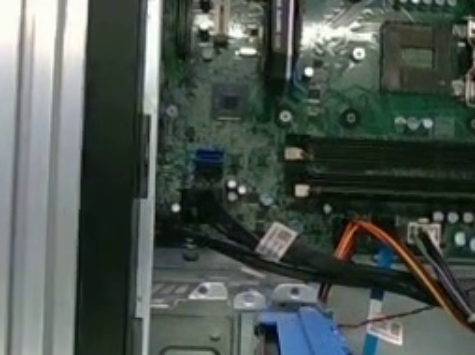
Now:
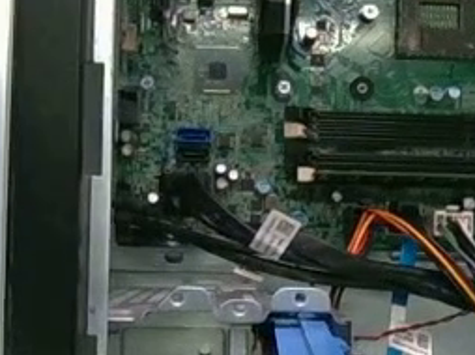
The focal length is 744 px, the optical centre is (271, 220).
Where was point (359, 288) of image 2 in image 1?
[344, 285]
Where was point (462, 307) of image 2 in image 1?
[428, 302]
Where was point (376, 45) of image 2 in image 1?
[363, 82]
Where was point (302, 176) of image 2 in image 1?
[299, 192]
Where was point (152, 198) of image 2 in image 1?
[175, 208]
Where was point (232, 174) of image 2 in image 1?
[241, 189]
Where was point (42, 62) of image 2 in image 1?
[105, 114]
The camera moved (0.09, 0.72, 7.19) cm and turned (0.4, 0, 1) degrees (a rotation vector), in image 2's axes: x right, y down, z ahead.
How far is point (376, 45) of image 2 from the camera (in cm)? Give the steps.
In image 1: (363, 82)
Lens distortion: small
Corrected for the turn = (363, 82) rotated by (-0.4, 0, -1) degrees = (361, 86)
Disparity in y = 86 - 45 = 41 px
Pixels from centre = 86 - 220 = -134 px
Depth = (focal length * move down - pixels from centre * move ahead) / disparity = (744 * 0.72 - (-134) * 7.19) / 41 = (535.68 - (-963.46)) / 41 = 1499.14 / 41 = 36.6 cm
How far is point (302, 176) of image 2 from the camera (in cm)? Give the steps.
In image 1: (299, 192)
Lens distortion: small
Corrected for the turn = (299, 192) rotated by (-0.4, 0, -1) degrees = (299, 197)
Disparity in y = 197 - 176 = 21 px
Pixels from centre = 197 - 220 = -23 px
Depth = (focal length * move down - pixels from centre * move ahead) / disparity = (744 * 0.72 - (-23) * 7.19) / 21 = (535.68 - (-165.37)) / 21 = 701.05 / 21 = 33.4 cm
